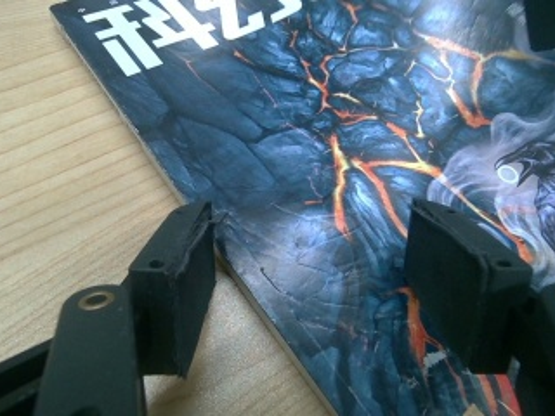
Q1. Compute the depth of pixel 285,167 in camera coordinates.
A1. approx. 12.3 centimeters

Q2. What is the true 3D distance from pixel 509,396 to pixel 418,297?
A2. approx. 2.8 centimeters

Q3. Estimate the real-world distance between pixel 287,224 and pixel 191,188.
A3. approx. 3.1 centimeters

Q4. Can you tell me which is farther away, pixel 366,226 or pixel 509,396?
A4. pixel 366,226

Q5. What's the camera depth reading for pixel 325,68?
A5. approx. 15.1 centimeters

